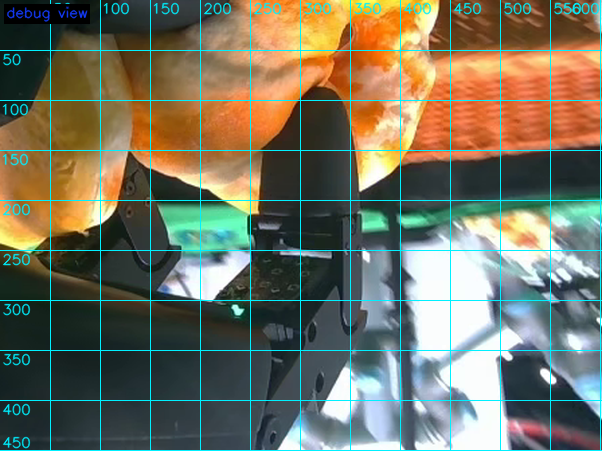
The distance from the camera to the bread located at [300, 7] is 0.10 metres.
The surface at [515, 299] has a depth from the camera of 1.49 metres.
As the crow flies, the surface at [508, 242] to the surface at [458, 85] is 0.61 metres.
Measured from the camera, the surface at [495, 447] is 1.80 metres away.
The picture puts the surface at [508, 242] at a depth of 0.92 metres.
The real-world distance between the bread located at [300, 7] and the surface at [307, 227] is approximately 0.05 metres.
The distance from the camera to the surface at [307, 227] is 0.12 metres.
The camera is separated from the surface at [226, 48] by 0.10 metres.
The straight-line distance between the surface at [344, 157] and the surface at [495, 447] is 1.95 metres.
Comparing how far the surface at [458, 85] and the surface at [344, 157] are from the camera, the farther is the surface at [458, 85].
